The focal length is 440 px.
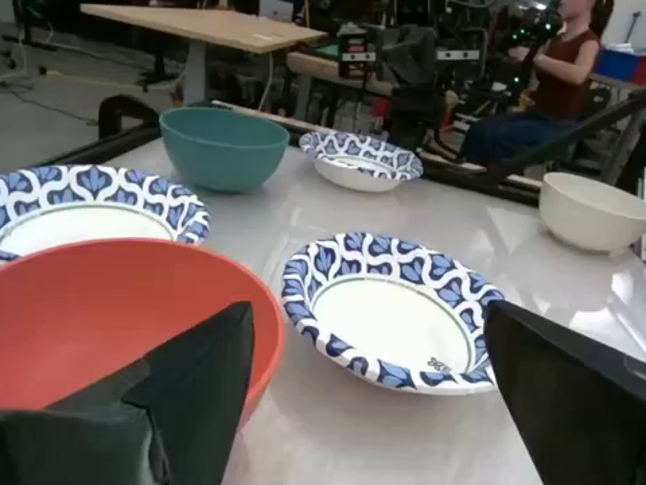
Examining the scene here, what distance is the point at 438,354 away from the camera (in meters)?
0.34

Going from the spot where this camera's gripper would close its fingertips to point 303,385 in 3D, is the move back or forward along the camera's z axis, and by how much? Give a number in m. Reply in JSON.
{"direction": "forward", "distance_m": 0.175}

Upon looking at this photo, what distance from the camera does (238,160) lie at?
0.50 meters

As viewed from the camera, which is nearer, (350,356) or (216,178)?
(350,356)

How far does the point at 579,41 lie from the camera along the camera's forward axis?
6.893 feet

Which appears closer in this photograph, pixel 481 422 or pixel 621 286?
pixel 481 422

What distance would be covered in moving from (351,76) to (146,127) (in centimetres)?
33.1

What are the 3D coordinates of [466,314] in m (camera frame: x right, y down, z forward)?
(0.125, 0.063, 0.377)

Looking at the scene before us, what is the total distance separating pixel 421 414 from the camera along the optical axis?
0.935ft

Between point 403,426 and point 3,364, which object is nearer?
point 3,364

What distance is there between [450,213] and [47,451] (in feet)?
2.14

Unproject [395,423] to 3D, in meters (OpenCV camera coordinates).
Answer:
(0.046, 0.114, 0.272)

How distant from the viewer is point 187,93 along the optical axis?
2282 mm

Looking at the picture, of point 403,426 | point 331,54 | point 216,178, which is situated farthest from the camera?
point 331,54

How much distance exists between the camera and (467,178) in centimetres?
75.9

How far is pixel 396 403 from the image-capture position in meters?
0.29

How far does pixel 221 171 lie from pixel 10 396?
331 millimetres

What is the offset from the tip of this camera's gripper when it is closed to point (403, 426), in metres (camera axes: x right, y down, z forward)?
(0.039, 0.096, 0.162)

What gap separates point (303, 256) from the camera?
36.1cm

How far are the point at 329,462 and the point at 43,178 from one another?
361 millimetres

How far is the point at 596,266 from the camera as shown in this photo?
599 millimetres

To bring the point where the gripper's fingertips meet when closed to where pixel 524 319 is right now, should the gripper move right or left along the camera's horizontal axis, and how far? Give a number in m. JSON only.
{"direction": "right", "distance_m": 0.030}

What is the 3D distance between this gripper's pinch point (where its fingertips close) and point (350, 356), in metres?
0.16

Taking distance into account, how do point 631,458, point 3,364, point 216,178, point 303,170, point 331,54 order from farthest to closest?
1. point 331,54
2. point 303,170
3. point 216,178
4. point 3,364
5. point 631,458

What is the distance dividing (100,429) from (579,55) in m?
2.60

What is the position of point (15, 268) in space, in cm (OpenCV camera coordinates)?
(-16.4, 1.4, 23.3)

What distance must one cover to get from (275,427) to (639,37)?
4295 millimetres
